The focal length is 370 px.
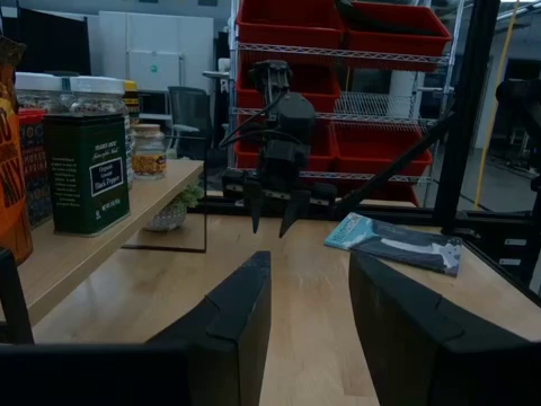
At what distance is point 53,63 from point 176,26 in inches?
57.42

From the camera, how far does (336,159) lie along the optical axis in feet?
6.950

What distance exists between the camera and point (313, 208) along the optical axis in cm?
76.1

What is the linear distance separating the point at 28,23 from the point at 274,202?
175.00 inches

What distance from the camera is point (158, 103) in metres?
4.753

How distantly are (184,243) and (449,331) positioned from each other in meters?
0.570

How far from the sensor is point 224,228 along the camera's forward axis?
67.9cm

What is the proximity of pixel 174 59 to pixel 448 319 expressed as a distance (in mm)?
5037

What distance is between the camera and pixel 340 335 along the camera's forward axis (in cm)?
38.8

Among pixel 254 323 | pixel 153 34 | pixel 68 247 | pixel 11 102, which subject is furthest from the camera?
pixel 153 34

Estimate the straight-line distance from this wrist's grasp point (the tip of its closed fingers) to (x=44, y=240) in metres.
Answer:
0.210

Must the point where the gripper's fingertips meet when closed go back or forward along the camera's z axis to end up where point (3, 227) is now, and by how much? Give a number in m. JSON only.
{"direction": "forward", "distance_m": 0.090}

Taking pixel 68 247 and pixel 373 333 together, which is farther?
pixel 68 247

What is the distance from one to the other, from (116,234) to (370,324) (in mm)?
220

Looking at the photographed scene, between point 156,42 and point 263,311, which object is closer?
point 263,311

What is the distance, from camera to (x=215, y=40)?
4.626 meters

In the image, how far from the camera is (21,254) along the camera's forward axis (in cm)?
21.3

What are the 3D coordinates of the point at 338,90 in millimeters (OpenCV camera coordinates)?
(354, -579, 1880)

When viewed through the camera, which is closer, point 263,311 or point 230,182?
point 263,311

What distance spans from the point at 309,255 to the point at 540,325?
31.4 centimetres

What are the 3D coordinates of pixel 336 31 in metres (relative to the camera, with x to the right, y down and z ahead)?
(0.297, -0.771, 1.632)

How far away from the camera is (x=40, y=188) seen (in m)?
0.257

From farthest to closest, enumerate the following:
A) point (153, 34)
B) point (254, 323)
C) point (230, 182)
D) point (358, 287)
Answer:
point (153, 34)
point (230, 182)
point (358, 287)
point (254, 323)

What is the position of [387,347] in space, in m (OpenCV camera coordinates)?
(0.025, 0.031, 0.078)

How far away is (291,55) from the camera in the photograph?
169.0 cm

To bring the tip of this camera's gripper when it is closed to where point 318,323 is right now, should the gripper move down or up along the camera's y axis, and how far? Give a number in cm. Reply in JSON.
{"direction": "down", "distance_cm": 11.6}

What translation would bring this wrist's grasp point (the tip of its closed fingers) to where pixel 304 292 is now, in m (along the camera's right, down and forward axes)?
(0.031, 0.096, 0.363)
